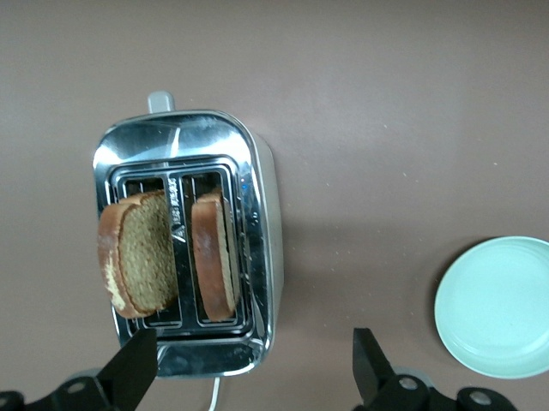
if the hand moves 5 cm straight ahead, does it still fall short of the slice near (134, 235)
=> yes
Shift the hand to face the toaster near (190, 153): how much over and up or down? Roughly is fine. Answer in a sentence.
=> For a straight-on approach to the toaster, shift the end effector 6 cm to the left and 10 cm up.
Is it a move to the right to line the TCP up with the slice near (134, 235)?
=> no
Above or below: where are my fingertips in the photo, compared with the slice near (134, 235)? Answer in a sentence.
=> In the photo, the fingertips are below the slice near (134, 235).
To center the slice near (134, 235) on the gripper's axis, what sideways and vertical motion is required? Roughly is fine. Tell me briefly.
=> Go 11 cm to the left and 3 cm up.
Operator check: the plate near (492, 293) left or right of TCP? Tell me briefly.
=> Measured against the claw, the plate lies right.
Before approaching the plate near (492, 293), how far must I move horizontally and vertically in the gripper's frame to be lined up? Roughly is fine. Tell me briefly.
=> You'd move 31 cm to the right and 8 cm down.
